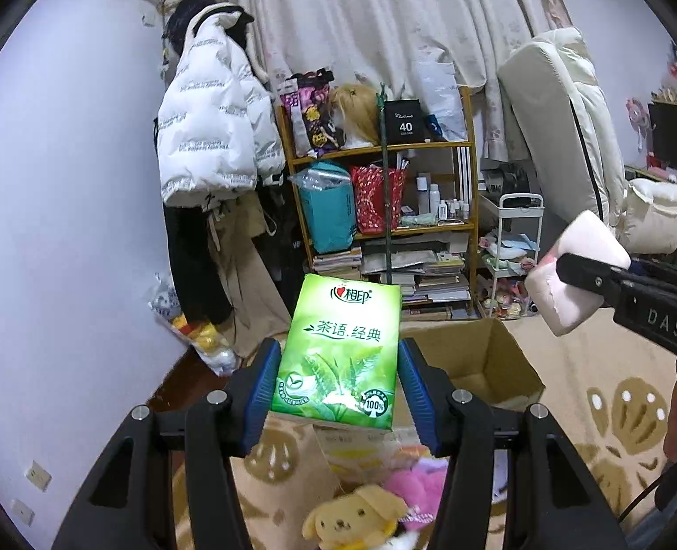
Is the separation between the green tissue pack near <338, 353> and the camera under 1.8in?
no

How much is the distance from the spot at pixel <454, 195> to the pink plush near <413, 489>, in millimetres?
1188mm

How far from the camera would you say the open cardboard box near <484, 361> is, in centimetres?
36.2cm

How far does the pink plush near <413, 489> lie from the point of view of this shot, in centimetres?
20.4cm

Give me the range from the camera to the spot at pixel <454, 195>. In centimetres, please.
113.2cm

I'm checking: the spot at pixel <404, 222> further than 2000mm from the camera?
no

